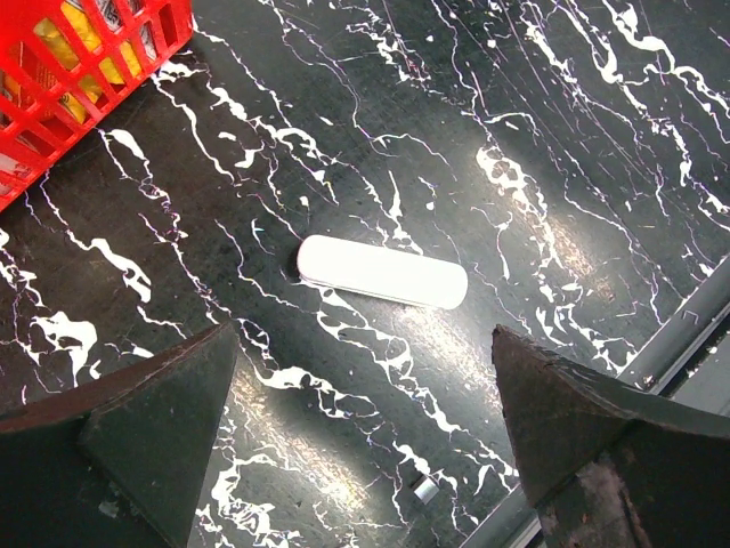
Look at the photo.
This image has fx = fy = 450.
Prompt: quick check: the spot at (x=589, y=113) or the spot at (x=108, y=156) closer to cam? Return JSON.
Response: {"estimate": "spot at (x=108, y=156)"}

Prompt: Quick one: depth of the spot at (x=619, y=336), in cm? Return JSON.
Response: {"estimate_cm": 34.5}

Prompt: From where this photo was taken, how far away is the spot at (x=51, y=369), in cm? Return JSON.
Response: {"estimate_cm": 27.9}

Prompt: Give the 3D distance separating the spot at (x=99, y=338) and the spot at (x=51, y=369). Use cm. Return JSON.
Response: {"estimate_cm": 3.4}

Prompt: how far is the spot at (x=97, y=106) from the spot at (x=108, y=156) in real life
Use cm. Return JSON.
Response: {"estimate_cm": 3.3}

